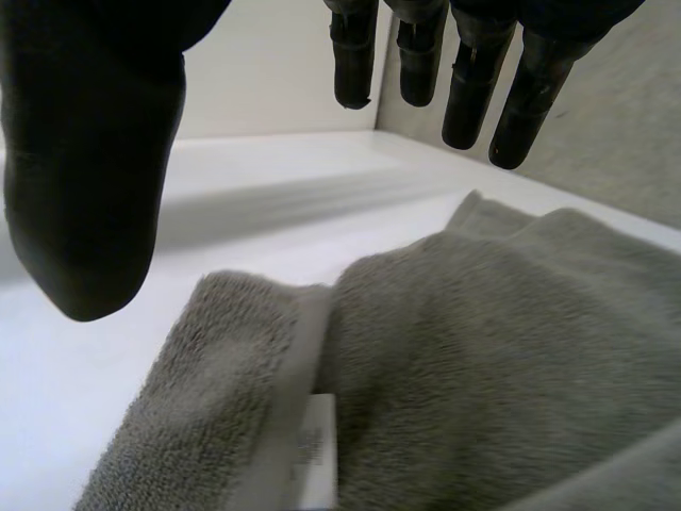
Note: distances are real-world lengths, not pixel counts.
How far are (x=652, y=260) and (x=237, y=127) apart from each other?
1.896 feet

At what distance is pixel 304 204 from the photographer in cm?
44.6

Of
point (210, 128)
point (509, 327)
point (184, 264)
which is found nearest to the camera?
point (509, 327)

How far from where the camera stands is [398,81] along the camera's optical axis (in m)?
0.820

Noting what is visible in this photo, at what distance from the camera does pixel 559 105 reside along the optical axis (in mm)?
602

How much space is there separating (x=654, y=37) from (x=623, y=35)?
35mm

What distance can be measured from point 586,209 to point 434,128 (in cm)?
31.9

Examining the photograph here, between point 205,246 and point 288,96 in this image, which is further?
point 288,96

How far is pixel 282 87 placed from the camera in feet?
2.270

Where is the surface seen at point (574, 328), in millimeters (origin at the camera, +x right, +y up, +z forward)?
(133, -43, 234)

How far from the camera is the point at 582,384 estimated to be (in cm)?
20.6

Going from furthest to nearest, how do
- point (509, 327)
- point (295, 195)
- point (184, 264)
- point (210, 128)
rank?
point (210, 128) > point (295, 195) > point (184, 264) > point (509, 327)

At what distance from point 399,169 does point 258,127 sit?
0.828 ft

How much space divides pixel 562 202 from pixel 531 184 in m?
0.072

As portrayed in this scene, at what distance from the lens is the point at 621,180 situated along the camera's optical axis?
0.561 meters

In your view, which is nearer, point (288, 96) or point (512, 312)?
point (512, 312)

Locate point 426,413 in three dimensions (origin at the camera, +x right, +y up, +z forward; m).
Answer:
(0.041, -0.073, 0.190)

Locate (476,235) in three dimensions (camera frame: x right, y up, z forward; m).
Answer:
(0.128, 0.015, 0.385)

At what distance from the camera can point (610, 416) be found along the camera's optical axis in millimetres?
192

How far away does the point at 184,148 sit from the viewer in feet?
1.915

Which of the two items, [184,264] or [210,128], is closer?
[184,264]

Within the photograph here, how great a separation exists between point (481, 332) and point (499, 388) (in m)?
0.036

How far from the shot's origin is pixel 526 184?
626 millimetres
